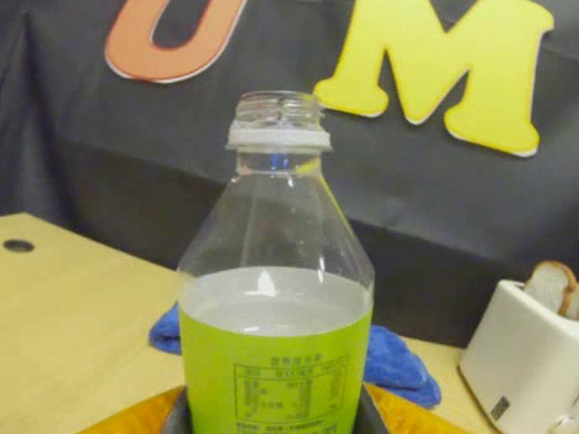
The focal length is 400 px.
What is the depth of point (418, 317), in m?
0.580
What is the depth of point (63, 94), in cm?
73.0
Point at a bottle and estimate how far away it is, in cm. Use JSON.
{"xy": [274, 267], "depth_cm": 10.3}
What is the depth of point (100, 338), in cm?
40.1
